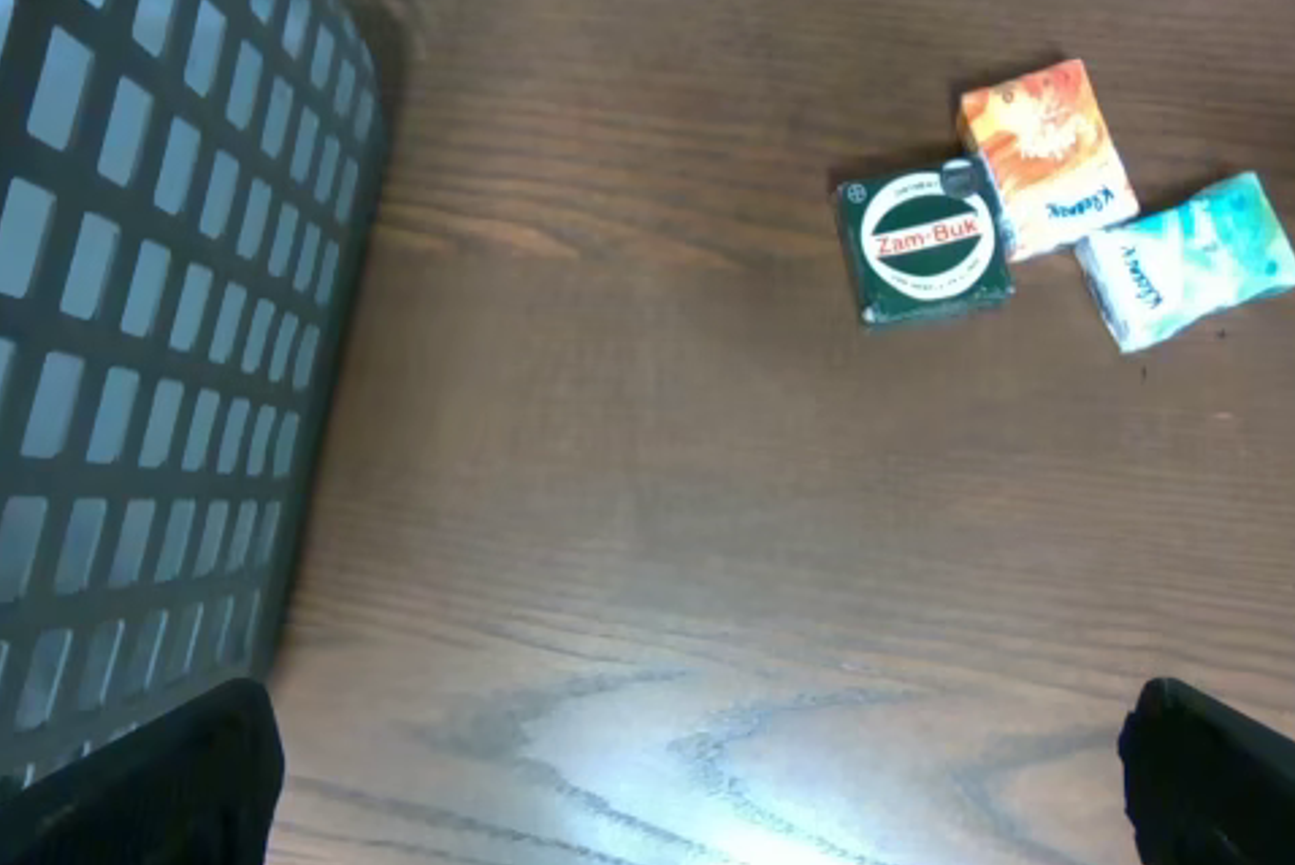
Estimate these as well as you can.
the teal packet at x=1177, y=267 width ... 4.4 centimeters
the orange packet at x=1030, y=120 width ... 5.0 centimeters
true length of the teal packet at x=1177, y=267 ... 7.7 centimeters
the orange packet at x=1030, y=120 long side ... 7.4 centimeters
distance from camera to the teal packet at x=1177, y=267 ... 35.5 centimeters
